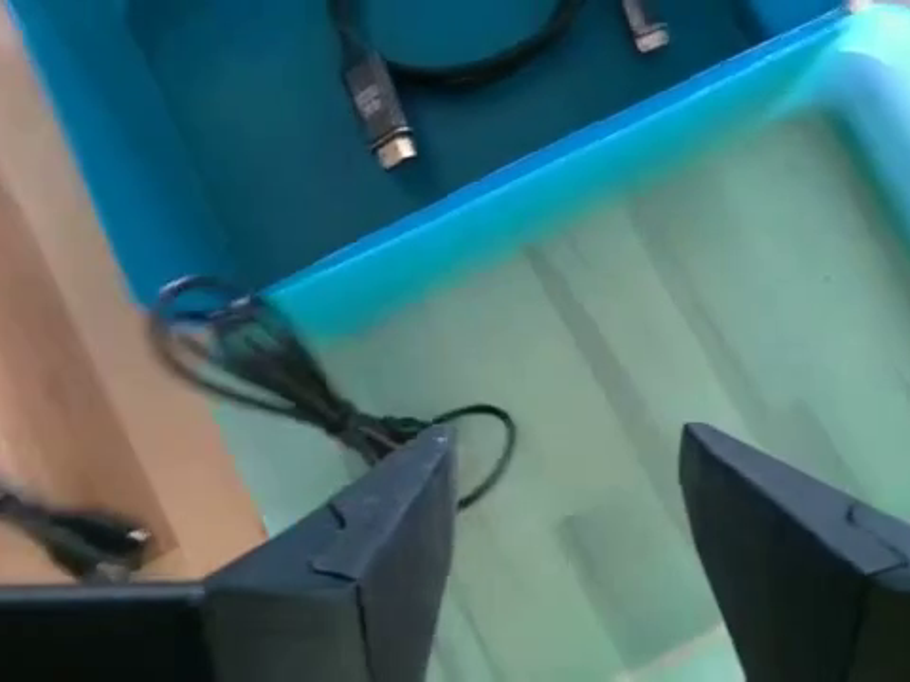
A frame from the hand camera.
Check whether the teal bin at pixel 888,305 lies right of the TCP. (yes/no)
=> Yes
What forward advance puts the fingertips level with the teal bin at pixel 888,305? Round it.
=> The teal bin at pixel 888,305 is 14cm ahead.
